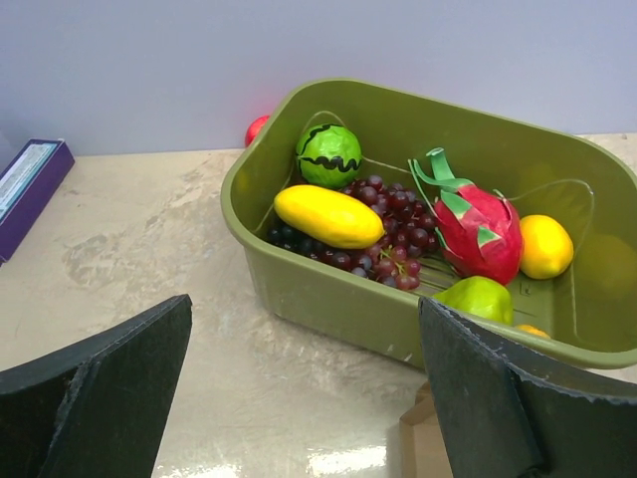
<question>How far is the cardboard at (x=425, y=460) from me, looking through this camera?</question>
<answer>0.371 metres.</answer>
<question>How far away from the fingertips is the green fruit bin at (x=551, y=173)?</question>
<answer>0.428 metres.</answer>
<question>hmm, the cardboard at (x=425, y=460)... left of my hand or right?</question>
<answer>Right.</answer>
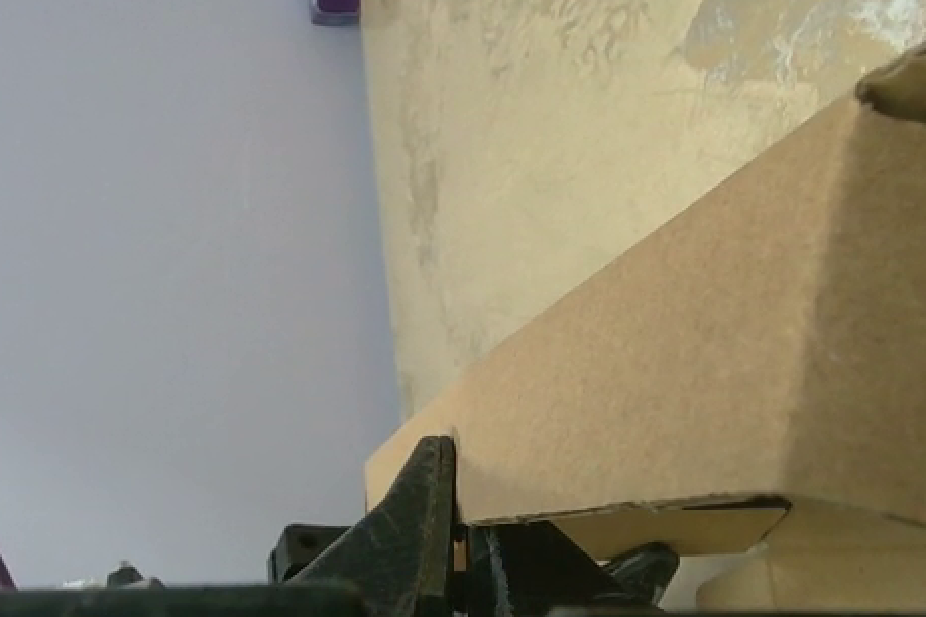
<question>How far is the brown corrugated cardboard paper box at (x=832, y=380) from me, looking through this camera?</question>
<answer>0.057 metres.</answer>
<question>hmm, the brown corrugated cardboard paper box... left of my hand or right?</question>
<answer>Right.</answer>
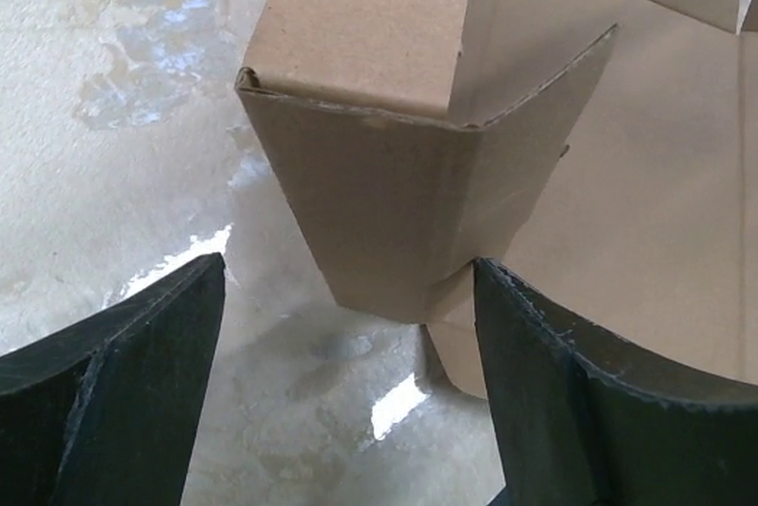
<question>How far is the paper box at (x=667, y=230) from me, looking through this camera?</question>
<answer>0.239 metres.</answer>
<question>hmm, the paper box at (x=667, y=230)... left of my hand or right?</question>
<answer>Right.</answer>
